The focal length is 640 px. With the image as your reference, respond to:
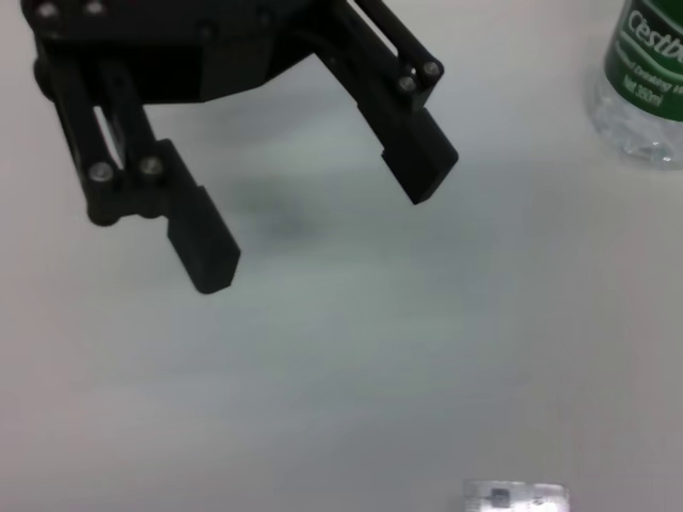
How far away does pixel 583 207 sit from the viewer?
26.2cm

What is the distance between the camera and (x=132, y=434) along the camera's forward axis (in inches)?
8.53

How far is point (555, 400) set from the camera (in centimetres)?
21.7

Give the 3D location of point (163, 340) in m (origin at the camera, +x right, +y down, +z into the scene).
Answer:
(-0.067, 0.030, 0.236)

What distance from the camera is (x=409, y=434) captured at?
212mm

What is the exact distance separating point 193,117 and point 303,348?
0.131 m

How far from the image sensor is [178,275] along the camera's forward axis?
0.824 feet

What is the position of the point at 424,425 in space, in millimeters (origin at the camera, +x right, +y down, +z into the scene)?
(25, 55, 214)

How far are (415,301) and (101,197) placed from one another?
13.3 cm

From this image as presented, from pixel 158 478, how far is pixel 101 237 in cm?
10.4

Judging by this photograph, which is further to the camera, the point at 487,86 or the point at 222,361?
the point at 487,86

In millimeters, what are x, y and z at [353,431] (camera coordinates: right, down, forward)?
(2, 57, 214)

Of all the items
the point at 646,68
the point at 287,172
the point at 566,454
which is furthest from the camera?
the point at 287,172

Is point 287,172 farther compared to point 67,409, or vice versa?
point 287,172

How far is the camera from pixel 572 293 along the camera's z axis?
240mm

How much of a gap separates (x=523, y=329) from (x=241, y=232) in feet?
0.380

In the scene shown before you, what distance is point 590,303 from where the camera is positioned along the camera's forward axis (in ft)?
0.778

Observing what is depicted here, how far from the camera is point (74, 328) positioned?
24.0 centimetres

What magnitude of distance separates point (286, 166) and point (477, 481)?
15.4cm

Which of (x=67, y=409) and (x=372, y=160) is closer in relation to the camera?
(x=67, y=409)

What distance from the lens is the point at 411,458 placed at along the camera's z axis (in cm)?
20.8

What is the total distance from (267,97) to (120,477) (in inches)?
7.01

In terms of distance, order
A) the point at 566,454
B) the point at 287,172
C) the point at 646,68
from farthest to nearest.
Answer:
the point at 287,172 > the point at 646,68 > the point at 566,454
